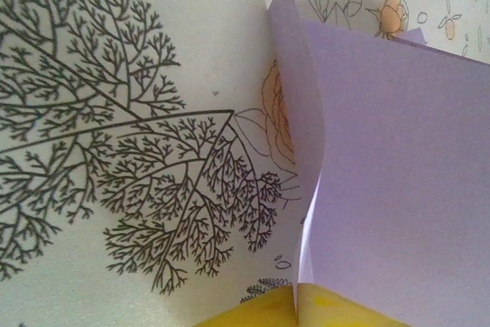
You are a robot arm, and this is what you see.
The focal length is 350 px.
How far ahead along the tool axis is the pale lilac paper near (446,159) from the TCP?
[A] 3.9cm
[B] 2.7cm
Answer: [B]
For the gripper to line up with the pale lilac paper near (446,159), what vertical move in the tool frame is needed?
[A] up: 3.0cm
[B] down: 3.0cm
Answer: [A]
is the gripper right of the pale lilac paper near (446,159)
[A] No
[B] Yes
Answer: [A]
